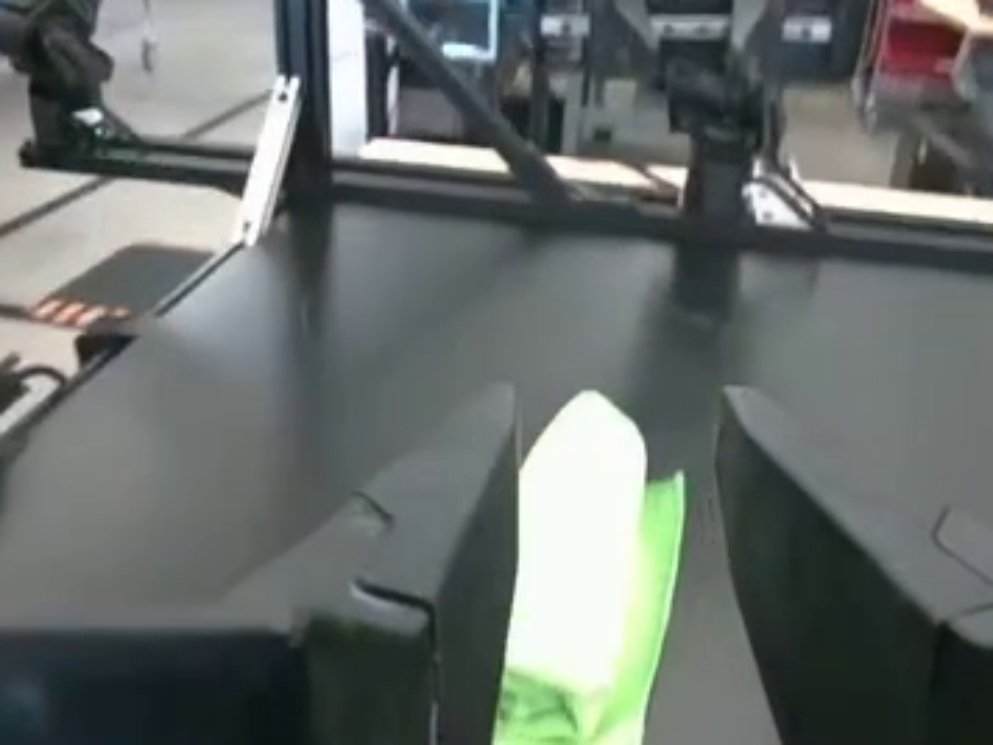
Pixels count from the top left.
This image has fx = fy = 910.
What distance is the roll at (578,565) from the camera at? Measure in meters.
Answer: roughly 0.347 m
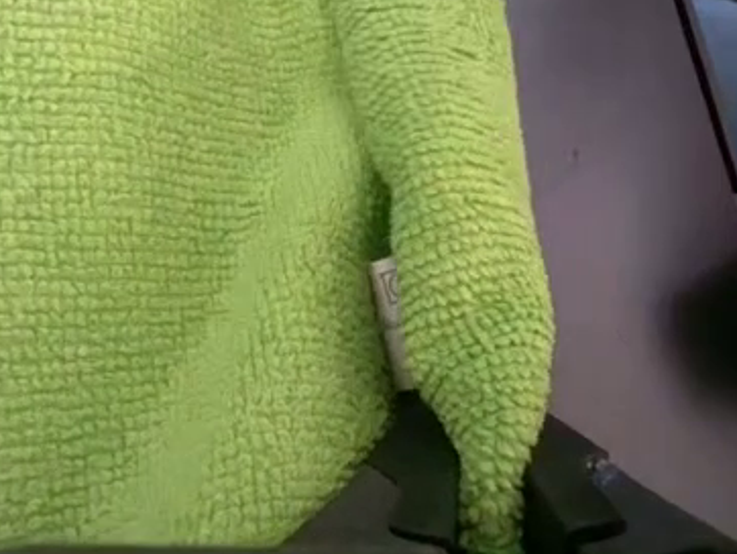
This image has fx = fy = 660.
What distance is the small white tag at (387,314) from the camera at? Measure in meters.
Answer: roughly 0.098 m
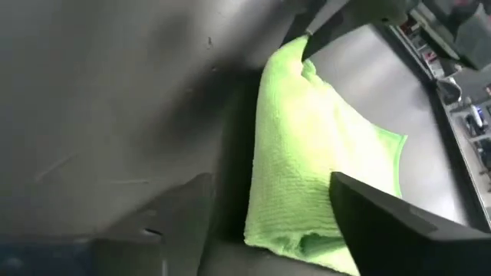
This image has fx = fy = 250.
What distance is the towel at (308,169) from the camera at? Measure in meters.
Answer: roughly 0.113 m
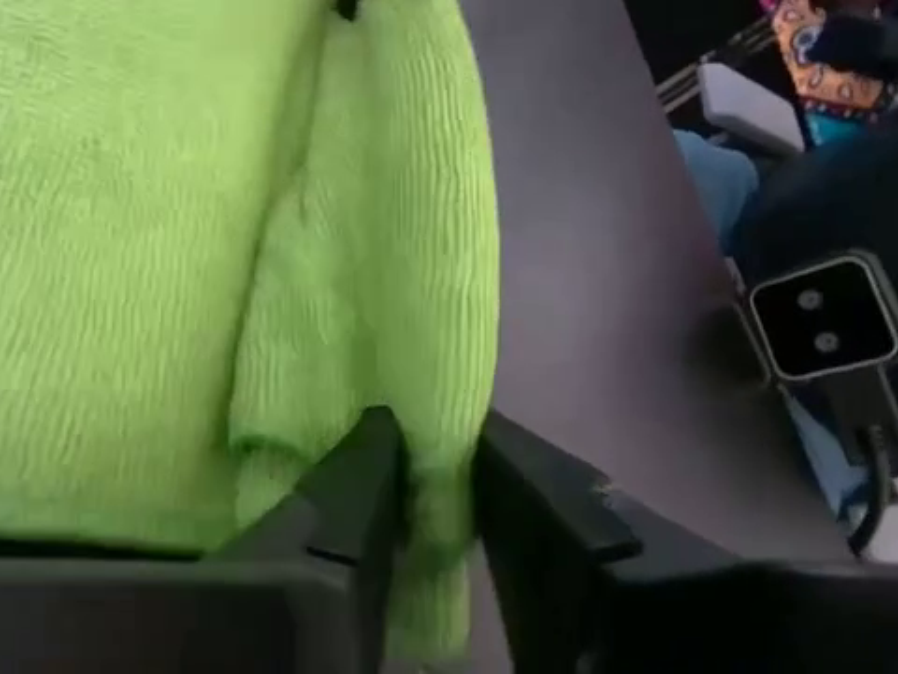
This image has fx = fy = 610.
What distance is the towel at (21,246) from the camera at? Measure in meters.
Answer: roughly 0.096 m
